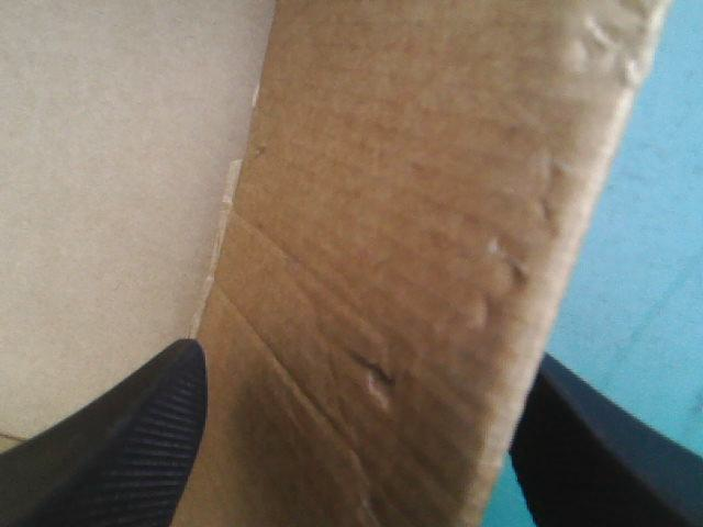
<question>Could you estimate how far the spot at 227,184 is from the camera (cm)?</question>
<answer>About 17.0 cm</answer>
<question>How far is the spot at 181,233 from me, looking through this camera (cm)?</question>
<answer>About 17.4 cm</answer>
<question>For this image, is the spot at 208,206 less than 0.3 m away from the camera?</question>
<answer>Yes</answer>
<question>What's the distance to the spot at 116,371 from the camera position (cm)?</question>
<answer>About 18.2 cm</answer>
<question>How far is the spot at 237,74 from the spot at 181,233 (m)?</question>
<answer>About 0.053 m</answer>
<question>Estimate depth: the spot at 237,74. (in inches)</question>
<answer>About 6.5 in</answer>
